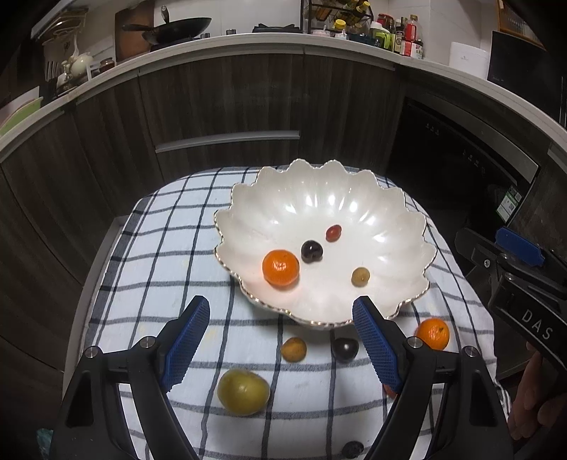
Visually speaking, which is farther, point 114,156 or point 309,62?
point 114,156

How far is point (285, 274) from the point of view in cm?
24.1

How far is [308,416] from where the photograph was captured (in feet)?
0.535

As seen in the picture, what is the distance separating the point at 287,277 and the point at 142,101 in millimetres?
825

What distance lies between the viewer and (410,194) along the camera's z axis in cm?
72.2

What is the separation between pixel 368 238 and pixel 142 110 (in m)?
0.862

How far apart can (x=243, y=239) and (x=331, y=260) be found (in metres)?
0.122

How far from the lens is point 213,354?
207 millimetres

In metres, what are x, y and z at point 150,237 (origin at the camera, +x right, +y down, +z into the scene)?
(-0.218, -0.007, 0.314)

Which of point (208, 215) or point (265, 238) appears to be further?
point (208, 215)

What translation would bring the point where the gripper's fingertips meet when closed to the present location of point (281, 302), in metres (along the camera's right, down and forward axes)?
(0.001, 0.034, 0.107)

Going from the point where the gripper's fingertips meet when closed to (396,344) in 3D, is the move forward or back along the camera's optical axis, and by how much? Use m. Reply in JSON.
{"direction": "back", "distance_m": 0.060}

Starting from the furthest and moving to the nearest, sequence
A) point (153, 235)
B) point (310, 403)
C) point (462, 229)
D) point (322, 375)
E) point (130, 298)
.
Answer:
1. point (153, 235)
2. point (130, 298)
3. point (322, 375)
4. point (310, 403)
5. point (462, 229)

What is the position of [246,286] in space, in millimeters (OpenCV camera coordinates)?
(-35, 45, 214)

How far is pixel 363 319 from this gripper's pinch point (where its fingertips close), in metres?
0.052

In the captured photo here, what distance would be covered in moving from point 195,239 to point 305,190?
0.194m

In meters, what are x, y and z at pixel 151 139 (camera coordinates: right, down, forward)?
(-0.515, -0.404, 0.682)

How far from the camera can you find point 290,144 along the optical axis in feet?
2.599

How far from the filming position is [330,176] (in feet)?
1.158

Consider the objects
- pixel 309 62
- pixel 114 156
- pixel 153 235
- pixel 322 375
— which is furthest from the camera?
pixel 114 156

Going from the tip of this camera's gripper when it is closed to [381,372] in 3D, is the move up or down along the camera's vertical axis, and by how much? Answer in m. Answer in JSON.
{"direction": "down", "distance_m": 0.020}

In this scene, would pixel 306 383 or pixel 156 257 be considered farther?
pixel 156 257

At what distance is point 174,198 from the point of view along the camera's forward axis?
0.381 m

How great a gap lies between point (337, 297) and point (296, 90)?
709mm

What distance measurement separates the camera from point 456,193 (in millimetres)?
472

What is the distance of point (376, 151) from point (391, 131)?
12.1 cm

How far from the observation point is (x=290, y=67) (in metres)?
0.561
